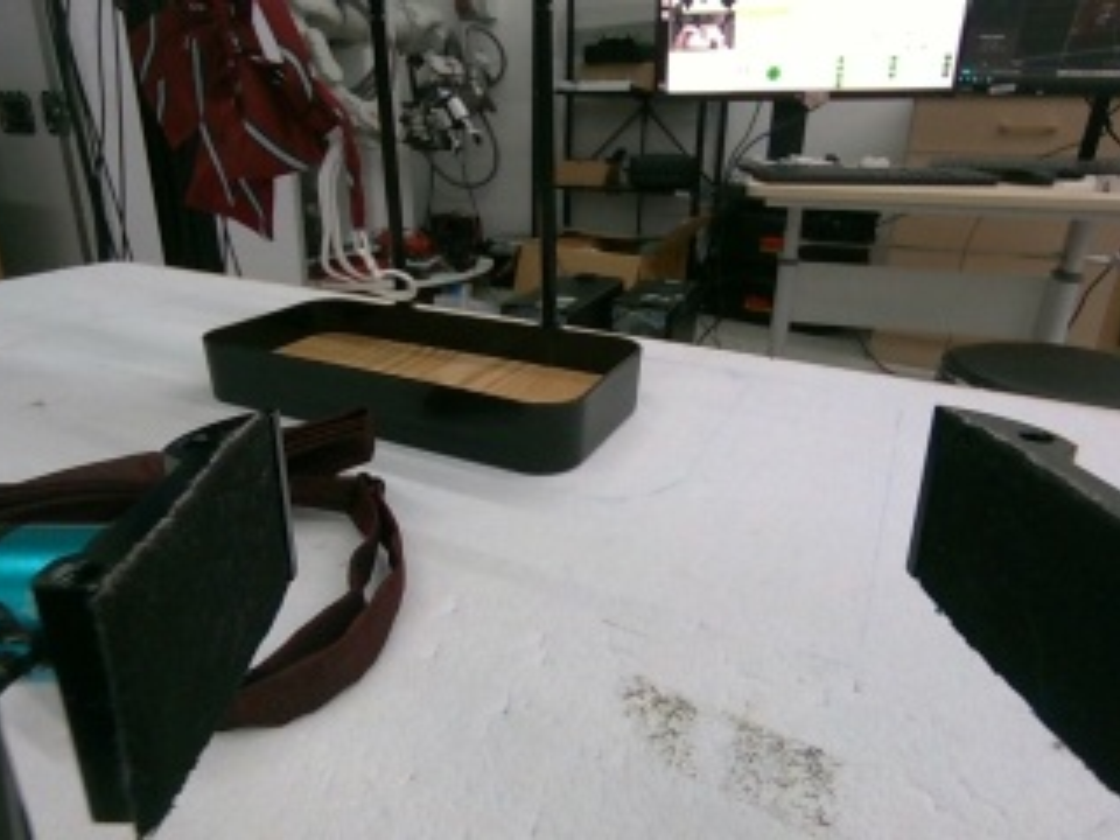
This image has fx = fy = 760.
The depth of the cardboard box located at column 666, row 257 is 2.706 m.
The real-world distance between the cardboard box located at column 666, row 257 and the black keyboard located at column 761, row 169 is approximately 1.243 m.
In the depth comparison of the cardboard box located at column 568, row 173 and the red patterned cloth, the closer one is the red patterned cloth.
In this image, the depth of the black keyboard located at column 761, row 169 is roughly 1.468 m.
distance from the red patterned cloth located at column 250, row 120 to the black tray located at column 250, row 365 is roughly 0.120 m
